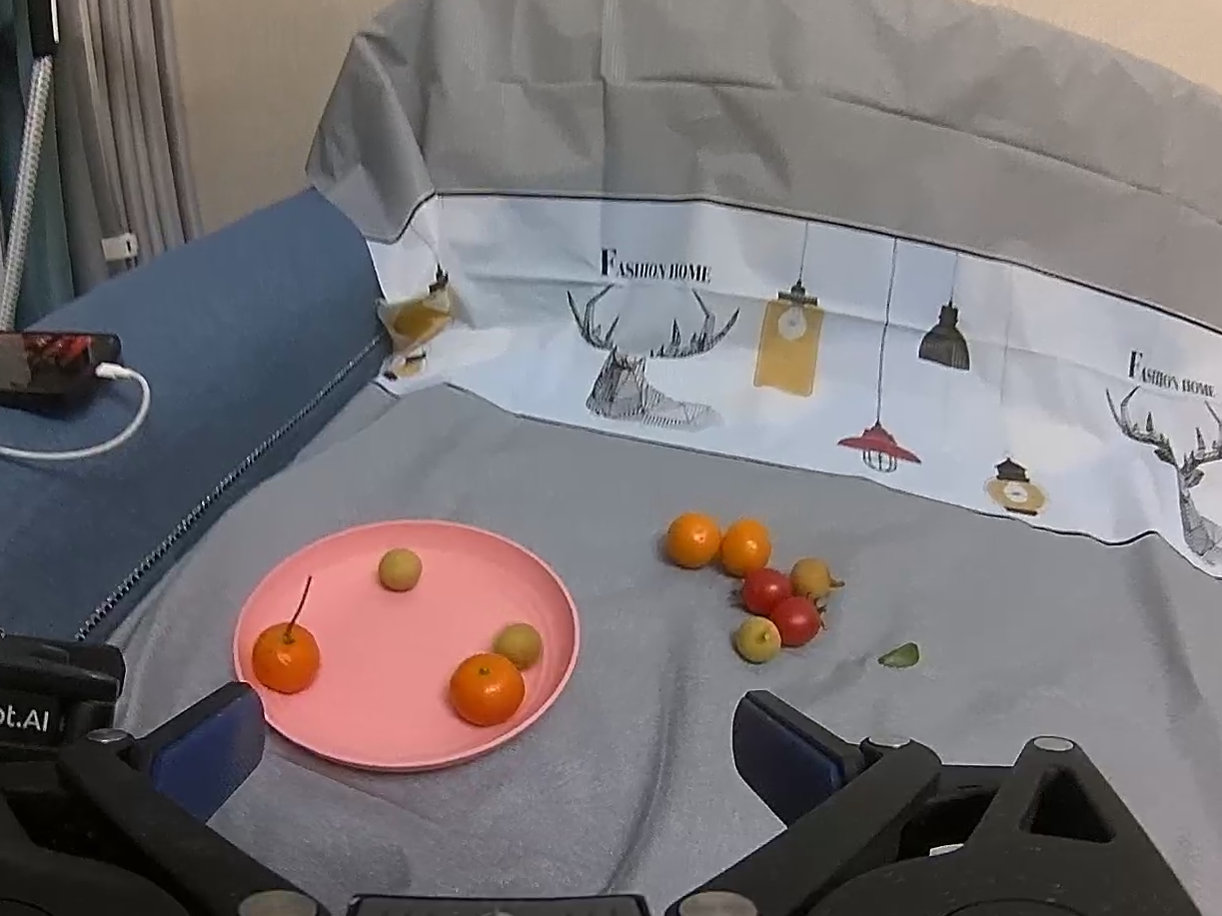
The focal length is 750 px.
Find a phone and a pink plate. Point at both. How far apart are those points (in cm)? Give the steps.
Phone: pixel (15, 370), depth ~ 38.6 cm
Pink plate: pixel (376, 707), depth ~ 40.0 cm
Offset across the image ~ 30.3 cm
Depth offset = 40.0 - 38.6 = 1.4 cm
Total distance = sqrt(offset across the image**2 + depth offset**2) = sqrt(30.3**2 + 1.4**2) = 30.3 cm
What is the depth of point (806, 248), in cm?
65.8
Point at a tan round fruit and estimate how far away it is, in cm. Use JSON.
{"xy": [398, 567], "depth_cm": 47.3}
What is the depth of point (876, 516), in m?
0.539
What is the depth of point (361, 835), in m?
0.333
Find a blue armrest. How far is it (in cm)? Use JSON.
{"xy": [254, 329], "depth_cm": 54.9}
